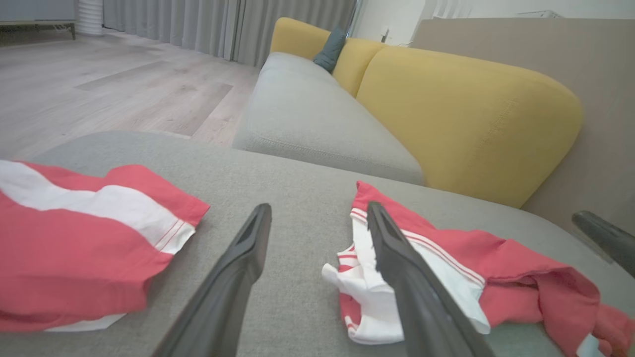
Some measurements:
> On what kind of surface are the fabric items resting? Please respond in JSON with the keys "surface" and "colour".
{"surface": "upholstered sofa seat", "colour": "grey"}
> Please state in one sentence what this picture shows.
The picture shows a gripper's dark fingers above a grey upholstered surface on which red and white fabric items are lying.
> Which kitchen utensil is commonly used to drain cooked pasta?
A colander.
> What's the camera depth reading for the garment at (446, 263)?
0.26 m.
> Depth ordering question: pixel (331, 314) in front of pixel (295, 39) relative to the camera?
Yes.
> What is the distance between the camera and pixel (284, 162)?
0.44 m.
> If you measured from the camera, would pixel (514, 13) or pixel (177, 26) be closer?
Pixel (514, 13).
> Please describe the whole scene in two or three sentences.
Red and white cloth items lie to the left and right on a grey sofa seat, with dark gripper fingers visible in the foreground. Behind them, the sofa has yellow backrests and a dark cushion. A light wood-look floor and grey curtains are visible in the background.
